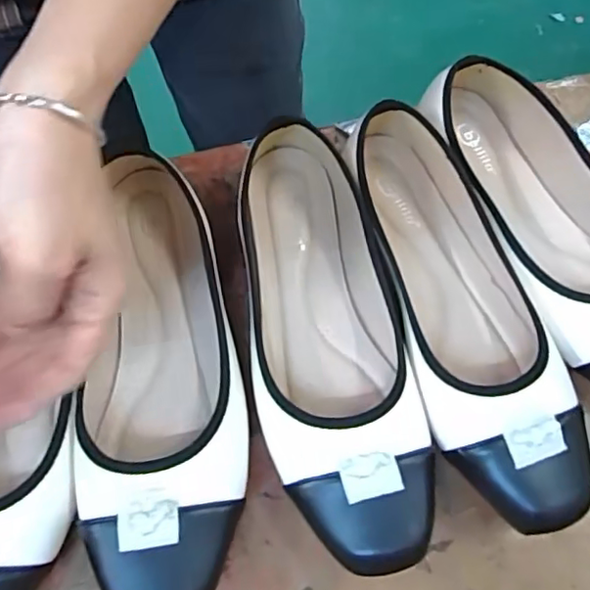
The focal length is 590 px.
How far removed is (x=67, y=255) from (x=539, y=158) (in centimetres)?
29.6

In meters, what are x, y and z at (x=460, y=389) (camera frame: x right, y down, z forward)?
(0.083, 0.047, 0.302)

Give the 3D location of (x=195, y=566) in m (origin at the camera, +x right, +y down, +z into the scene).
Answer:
(-0.047, 0.126, 0.281)

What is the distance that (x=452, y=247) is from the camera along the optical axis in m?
0.36

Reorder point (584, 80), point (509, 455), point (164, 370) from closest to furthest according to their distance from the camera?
point (509, 455), point (164, 370), point (584, 80)

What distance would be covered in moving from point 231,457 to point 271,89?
1.181ft

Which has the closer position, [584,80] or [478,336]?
[478,336]

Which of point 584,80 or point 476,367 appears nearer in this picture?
point 476,367

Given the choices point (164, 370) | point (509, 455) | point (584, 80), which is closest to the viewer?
point (509, 455)

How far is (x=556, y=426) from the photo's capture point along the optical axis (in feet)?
0.95

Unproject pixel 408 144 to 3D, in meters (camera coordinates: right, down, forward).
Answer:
(0.072, -0.096, 0.373)

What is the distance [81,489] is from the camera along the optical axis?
28.9 centimetres

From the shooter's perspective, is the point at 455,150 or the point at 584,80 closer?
the point at 455,150

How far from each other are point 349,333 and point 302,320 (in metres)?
0.03

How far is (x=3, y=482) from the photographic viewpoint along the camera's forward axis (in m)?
0.31

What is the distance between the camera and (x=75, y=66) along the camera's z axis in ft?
0.71

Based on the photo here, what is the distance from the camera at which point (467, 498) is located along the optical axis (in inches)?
12.70

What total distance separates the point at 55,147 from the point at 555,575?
31.1 centimetres

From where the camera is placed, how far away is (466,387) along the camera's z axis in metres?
0.30

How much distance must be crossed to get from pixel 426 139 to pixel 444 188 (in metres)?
0.03

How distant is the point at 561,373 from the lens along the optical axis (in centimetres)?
31.4

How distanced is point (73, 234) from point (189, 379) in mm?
132

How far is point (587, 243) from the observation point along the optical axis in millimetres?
370
